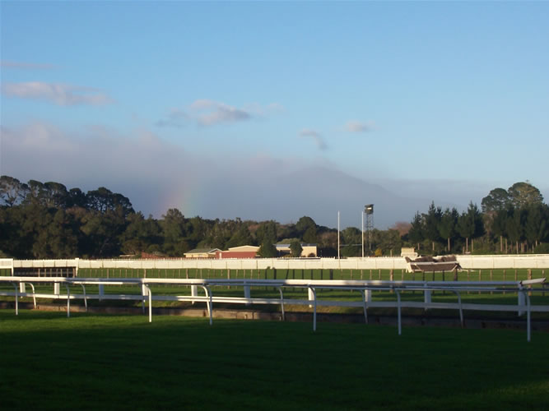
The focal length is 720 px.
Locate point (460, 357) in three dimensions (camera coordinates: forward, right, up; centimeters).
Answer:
(998, 257, -210)

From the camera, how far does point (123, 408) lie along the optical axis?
6699 mm

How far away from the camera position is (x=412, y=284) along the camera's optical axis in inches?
770

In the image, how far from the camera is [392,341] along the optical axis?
472 inches

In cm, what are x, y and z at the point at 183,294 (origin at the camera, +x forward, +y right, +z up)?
(2752, -346, -341)

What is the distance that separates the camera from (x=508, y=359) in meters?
9.79

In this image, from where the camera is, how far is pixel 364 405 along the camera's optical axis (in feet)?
22.7

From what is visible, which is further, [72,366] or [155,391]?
[72,366]

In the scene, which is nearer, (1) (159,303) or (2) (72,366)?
(2) (72,366)

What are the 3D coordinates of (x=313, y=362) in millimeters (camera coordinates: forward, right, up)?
(9656, 518, -2100)

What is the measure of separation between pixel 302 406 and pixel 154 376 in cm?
231

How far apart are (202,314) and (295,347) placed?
26.1ft

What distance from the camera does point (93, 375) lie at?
8.47m

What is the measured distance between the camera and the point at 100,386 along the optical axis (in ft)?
25.3

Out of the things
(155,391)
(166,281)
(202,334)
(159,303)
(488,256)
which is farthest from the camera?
(488,256)

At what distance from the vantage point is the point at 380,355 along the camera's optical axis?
404 inches

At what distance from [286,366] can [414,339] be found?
12.2 feet

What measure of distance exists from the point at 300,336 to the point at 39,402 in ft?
21.5

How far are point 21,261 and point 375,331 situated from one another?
53553 millimetres

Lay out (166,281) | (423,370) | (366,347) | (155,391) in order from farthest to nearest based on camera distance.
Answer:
(166,281), (366,347), (423,370), (155,391)

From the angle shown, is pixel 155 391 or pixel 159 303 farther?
pixel 159 303

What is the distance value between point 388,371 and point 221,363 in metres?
2.18

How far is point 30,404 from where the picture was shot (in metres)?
6.87
